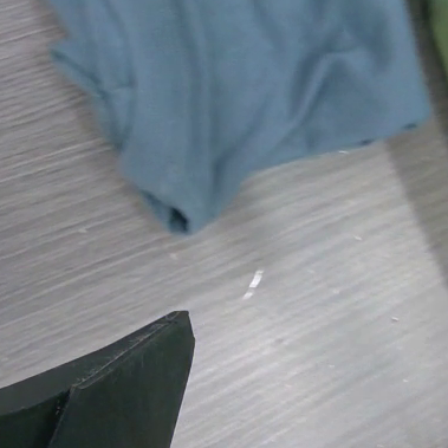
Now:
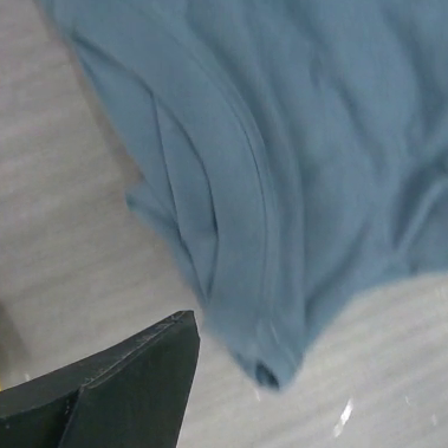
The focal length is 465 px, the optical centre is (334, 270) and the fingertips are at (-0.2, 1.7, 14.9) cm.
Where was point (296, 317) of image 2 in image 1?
[204, 169]
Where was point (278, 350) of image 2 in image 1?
[189, 197]
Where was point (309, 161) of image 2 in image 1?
[218, 39]
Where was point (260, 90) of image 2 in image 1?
out of view
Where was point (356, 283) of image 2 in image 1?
[259, 148]
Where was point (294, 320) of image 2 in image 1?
[203, 172]
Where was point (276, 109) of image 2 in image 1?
out of view
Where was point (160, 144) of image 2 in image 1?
[84, 7]
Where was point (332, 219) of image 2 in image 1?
[237, 91]
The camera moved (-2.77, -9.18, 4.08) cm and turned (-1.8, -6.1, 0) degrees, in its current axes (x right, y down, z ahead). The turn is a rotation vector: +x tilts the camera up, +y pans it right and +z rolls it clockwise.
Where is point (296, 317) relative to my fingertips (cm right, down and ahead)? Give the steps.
In image 1: (204, 169)
Lens distortion: small
Without the rotation = (204, 169) rotated by (1.8, 6.1, 0) degrees = (255, 156)
Parallax in y = 156 - 317 = -161 px
Pixels from centre = 156 - 270 = -114 px
Depth = (focal length * move down - pixels from centre * move ahead) / parallax = (465 * (-9.18) - (-114) * 4.08) / (-161) = (-4268.7 - (-465.12)) / (-161) = -3803.58 / (-161) = 23.6 cm
Right of the camera = (x - centre x) * depth / focal length = (296 - 334) * 23.6 / 465 = -1.9 cm
Down from the camera = (y - centre y) * depth / focal length = (317 - 270) * 23.6 / 465 = 2.4 cm
From the fingertips = (right, down, depth) - fingertips = (-1.9, 2.4, 23.6) - (-0.2, 1.7, 14.9) = (-1.7, 0.7, 8.7) cm
Between the fingers? no
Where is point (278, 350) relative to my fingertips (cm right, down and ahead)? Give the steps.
In image 1: (189, 197)
Lens distortion: small
Without the rotation = (189, 197) rotated by (1.8, 6.1, 0) degrees = (241, 184)
Parallax in y = 184 - 350 = -166 px
Pixels from centre = 184 - 270 = -86 px
Depth = (focal length * move down - pixels from centre * move ahead) / parallax = (465 * (-9.18) - (-86) * 4.08) / (-166) = (-4268.7 - (-350.88)) / (-166) = -3917.82 / (-166) = 23.6 cm
Right of the camera = (x - centre x) * depth / focal length = (278 - 334) * 23.6 / 465 = -2.8 cm
Down from the camera = (y - centre y) * depth / focal length = (350 - 270) * 23.6 / 465 = 4.1 cm
From the fingertips = (right, down, depth) - fingertips = (-2.8, 4.1, 23.6) - (-0.2, 1.7, 14.9) = (-2.6, 2.4, 8.7) cm
Between the fingers? no
